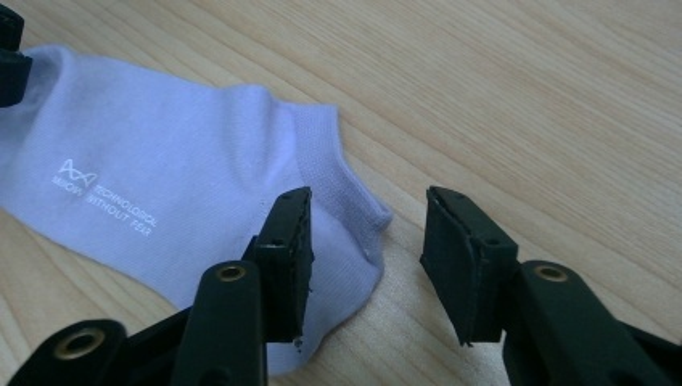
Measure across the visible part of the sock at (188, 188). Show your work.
Real span ~ 8.2 cm
Opposite edges: (135, 277), (251, 86)
Span in the image = sqrt((251 - 135)**2 + (277 - 86)**2) = 223 px
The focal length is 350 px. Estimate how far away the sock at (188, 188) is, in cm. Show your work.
Distance = focal length * real span / span in the image = 350 * 8.2 / 223 = 12.9 cm
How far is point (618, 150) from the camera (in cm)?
12.8
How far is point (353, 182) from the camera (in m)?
0.116
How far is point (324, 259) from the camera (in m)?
0.097
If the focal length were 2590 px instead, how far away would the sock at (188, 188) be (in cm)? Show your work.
Distance = focal length * real span / span in the image = 2590 * 8.2 / 223 = 95.2 cm
